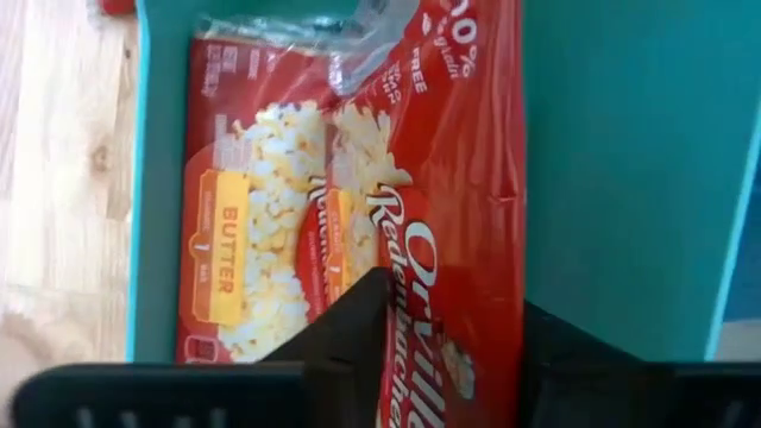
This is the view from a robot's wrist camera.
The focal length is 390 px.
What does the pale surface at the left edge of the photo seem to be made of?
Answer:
It seems to be made of wood.
Seen from my wrist camera, is the bag at (440, 178) above or below my line, and how far (m)?
Answer:
Up: 0.037m.
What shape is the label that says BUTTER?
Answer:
The label is roughly a rectangle.
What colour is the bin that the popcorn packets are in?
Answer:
Teal
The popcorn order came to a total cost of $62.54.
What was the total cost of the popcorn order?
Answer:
The popcorn order cost $62.54 in total.
